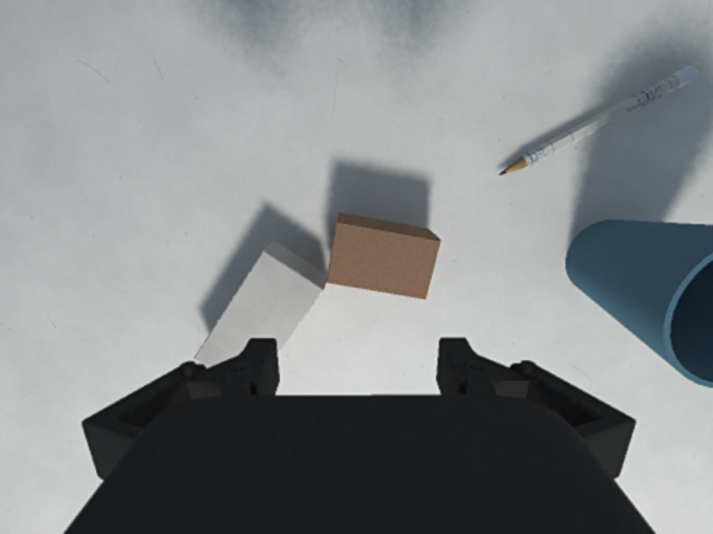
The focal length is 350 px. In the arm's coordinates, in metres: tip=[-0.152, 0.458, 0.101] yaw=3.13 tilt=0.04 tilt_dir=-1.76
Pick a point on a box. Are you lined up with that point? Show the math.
Box: at (382, 256)
Where the gripper would land: (356, 275)
Offset right in the image ~ 0.016 m
Offset up in the image ~ 0.012 m
Image right, in the arm's axes = (cos(yaw), sin(yaw)) = (cos(3.13), sin(3.13)) = (-1.000, 0.012)
Image up, in the arm's axes = (-sin(yaw), cos(yaw)) = (-0.012, -1.000)
Move = offset right * image right + offset up * image up = 0.016 * (-1.000, 0.012) + 0.012 * (-0.012, -1.000) = (-0.016, -0.012) m
New position = tip + move = (-0.152, 0.458) + (-0.016, -0.012) = (-0.168, 0.446) m
Length of the move = sqrt((-0.016)**2 + (-0.012)**2) = 0.02000 m
Lined up (within 0.02 m)? 0.02000 >= 0.02, so no
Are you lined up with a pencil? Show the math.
Pencil: at (605, 118)
Where the gripper would land: (356, 275)
Offset right in the image ~ 0.156 m
Offset up in the image ~ 0.093 m
Image right, in the arm's axes = (cos(yaw), sin(yaw)) = (cos(3.13), sin(3.13)) = (-1.000, 0.012)
Image up, in the arm's axes = (-sin(yaw), cos(yaw)) = (-0.012, -1.000)
Move = offset right * image right + offset up * image up = 0.156 * (-1.000, 0.012) + 0.093 * (-0.012, -1.000) = (-0.157, -0.091) m
New position = tip + move = (-0.152, 0.458) + (-0.157, -0.091) = (-0.309, 0.367) m
Length of the move = sqrt((-0.157)**2 + (-0.091)**2) = 0.181 m
Lined up (within 0.02 m)? 0.181 >= 0.02, so no
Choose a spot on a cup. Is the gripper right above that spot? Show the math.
Cup: at (652, 285)
Where the gripper would land: (356, 275)
Offset right in the image ~ 0.143 m
Offset up in the image ~ 0.010 m, ignoring height (the point only appears below the landing spot because of the viewpoint)
Image right, in the arm's axes = (cos(yaw), sin(yaw)) = (cos(3.13), sin(3.13)) = (-1.000, 0.012)
Image up, in the arm's axes = (-sin(yaw), cos(yaw)) = (-0.012, -1.000)
Move = offset right * image right + offset up * image up = 0.143 * (-1.000, 0.012) + 0.010 * (-0.012, -1.000) = (-0.143, -0.008) m
New position = tip + move = (-0.152, 0.458) + (-0.143, -0.008) = (-0.295, 0.450) m
Length of the move = sqrt((-0.143)**2 + (-0.008)**2) = 0.143 m
Lined up (within 0.02 m)? 0.143 >= 0.02, so no
